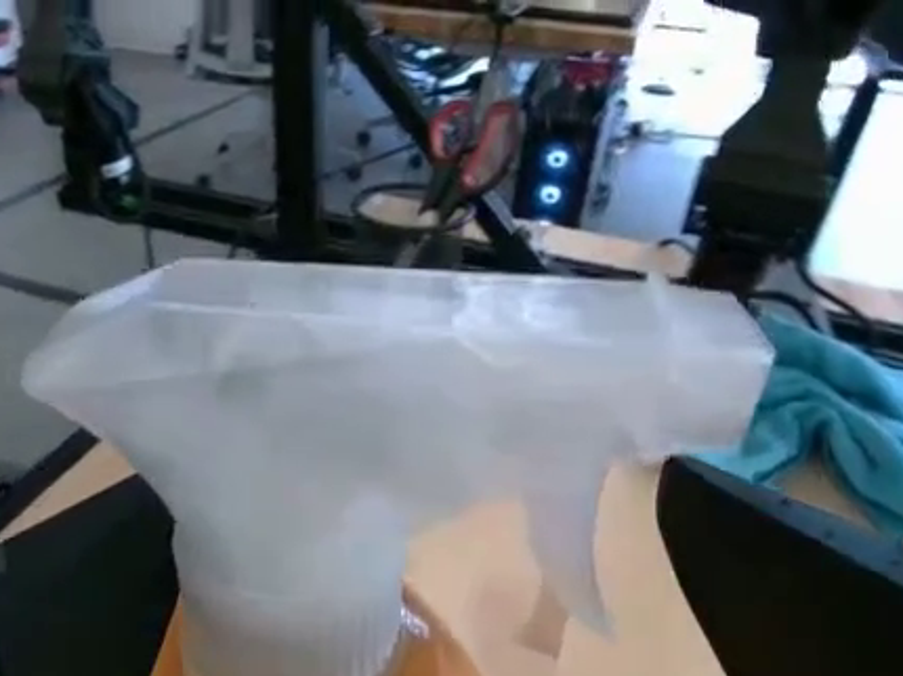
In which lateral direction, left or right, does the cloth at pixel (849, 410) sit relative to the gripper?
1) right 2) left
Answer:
1) right
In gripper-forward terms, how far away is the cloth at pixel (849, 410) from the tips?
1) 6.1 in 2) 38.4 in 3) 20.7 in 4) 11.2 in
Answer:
4) 11.2 in
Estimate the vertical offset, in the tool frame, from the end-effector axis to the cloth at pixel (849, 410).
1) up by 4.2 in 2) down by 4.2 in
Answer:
2) down by 4.2 in
